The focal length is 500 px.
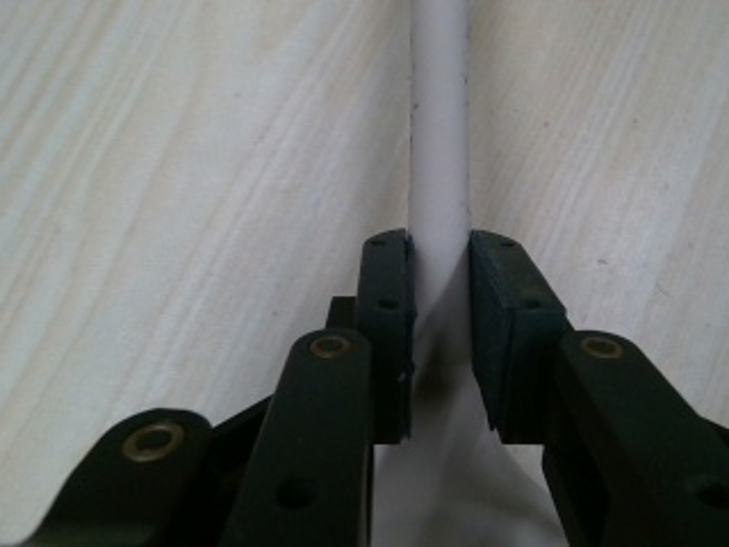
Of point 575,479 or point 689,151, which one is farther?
point 689,151

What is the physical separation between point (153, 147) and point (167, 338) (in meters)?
0.06

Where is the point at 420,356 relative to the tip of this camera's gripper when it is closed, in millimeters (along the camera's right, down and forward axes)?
(-8, 15, -11)

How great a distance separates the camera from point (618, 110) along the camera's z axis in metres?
0.14

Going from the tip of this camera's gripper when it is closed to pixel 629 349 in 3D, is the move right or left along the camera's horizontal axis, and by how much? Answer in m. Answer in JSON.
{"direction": "right", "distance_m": 0.021}

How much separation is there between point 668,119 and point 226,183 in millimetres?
132

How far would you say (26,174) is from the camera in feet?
0.52

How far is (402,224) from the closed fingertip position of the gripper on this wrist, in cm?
3.7

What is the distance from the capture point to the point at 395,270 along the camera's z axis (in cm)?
9.2

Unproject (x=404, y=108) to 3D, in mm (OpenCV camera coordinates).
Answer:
(12, -49, 147)

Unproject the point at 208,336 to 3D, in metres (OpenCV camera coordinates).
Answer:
(-0.043, 0.018, 0.143)

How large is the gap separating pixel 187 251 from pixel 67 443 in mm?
61

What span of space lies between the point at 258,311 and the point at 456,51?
85mm

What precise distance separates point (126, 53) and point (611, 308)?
165 mm

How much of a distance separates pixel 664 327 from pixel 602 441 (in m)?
0.09

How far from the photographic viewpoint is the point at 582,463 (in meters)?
0.07

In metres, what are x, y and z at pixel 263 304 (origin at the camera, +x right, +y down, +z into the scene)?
(-0.028, 0.009, 0.142)

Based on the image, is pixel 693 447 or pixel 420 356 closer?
pixel 693 447

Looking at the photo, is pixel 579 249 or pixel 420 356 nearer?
pixel 420 356

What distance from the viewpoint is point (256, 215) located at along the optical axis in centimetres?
14.7

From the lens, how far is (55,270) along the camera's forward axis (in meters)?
0.15

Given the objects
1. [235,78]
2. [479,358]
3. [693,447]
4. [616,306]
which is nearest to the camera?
[693,447]

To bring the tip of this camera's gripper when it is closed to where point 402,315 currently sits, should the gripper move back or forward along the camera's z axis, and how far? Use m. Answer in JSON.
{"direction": "back", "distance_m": 0.031}

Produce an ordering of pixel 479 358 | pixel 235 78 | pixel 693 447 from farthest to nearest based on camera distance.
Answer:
pixel 235 78 > pixel 479 358 > pixel 693 447

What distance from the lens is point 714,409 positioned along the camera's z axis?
0.409 ft

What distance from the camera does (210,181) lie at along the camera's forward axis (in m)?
0.15

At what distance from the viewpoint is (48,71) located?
16.2 centimetres
